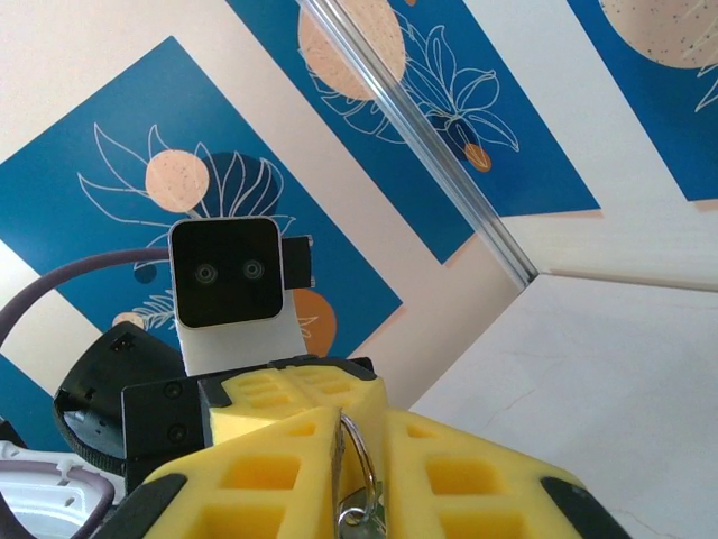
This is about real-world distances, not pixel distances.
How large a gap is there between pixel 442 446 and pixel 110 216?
0.770 m

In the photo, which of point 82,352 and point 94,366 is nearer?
point 94,366

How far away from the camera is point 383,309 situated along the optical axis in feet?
2.774

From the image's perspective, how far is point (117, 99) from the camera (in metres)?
0.706

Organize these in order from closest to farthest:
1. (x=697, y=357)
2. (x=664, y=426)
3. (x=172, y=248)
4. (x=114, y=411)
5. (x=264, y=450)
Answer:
(x=264, y=450)
(x=172, y=248)
(x=114, y=411)
(x=664, y=426)
(x=697, y=357)

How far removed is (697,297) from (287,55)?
0.723 metres

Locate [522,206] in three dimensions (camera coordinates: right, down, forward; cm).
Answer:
(29.1, -11.1, 77.2)

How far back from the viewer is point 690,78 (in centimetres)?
40.5

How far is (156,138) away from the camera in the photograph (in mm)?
725

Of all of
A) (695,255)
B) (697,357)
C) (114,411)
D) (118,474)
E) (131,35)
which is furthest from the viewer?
(131,35)

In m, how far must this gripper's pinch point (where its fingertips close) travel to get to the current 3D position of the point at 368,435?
0.012

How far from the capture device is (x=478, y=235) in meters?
0.890

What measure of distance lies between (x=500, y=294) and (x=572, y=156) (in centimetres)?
38.1

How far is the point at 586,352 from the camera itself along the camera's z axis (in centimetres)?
61.2

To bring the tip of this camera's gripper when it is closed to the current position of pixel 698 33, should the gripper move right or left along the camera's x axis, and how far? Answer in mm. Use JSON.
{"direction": "right", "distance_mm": 292}

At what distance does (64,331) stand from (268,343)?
26.68 inches

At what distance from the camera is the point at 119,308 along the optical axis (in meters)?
0.722

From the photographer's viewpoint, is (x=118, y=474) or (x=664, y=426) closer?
(x=118, y=474)

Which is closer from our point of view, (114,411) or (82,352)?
(114,411)

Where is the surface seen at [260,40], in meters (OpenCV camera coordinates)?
(-0.166, -0.396, 0.759)

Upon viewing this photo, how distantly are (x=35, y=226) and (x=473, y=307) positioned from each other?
78.6 cm

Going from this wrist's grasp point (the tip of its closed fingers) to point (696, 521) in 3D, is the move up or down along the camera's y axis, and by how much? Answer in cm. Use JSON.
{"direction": "down", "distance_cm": 18.1}

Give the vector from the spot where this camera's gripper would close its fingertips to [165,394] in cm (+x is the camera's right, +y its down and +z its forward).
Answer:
(-7.0, 1.1, 6.4)

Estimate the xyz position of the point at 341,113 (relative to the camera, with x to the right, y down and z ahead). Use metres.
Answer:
(-0.028, -0.284, 0.804)

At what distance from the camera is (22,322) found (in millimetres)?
687

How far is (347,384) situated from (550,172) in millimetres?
618

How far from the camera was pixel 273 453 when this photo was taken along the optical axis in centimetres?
7.1
